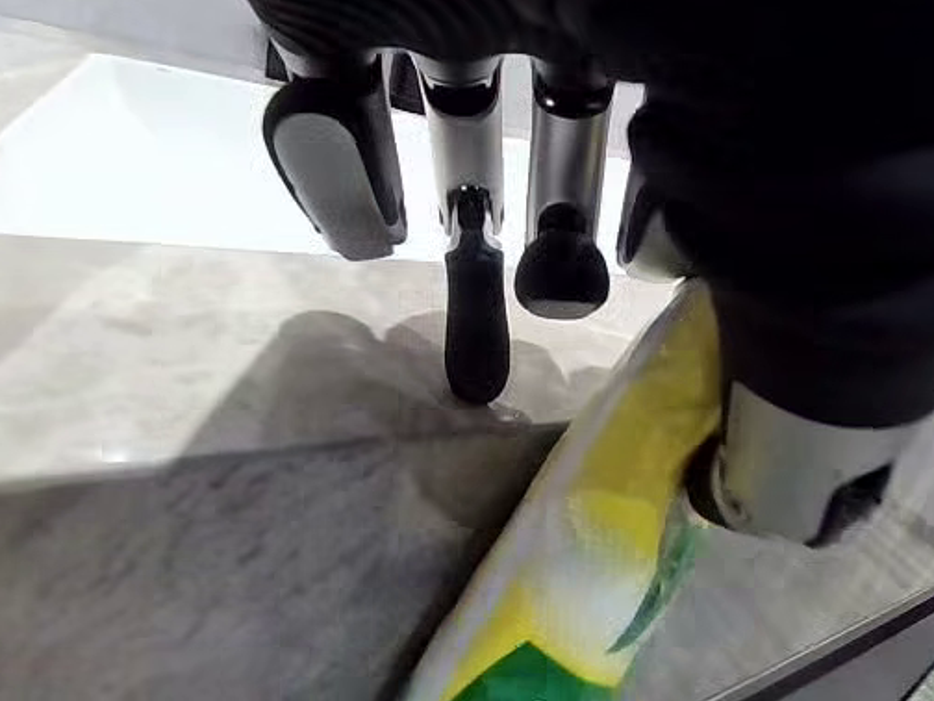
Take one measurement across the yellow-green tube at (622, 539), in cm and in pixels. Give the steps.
True size ~ 3.4 cm
Endpoints: (531, 481), (685, 579)
Apparent size = sqrt((685 - 531)**2 + (579 - 481)**2) = 183 px
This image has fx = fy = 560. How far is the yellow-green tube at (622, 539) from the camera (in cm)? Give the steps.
Distance from the camera = focal length * true size / apparent size = 560 * 3.4 / 183 = 10.4 cm
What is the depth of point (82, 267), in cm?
12.0
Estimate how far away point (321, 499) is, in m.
0.106
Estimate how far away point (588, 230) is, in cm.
13.4
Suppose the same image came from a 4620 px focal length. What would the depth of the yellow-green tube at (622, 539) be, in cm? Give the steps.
Distance from the camera = focal length * true size / apparent size = 4620 * 3.4 / 183 = 85.8 cm
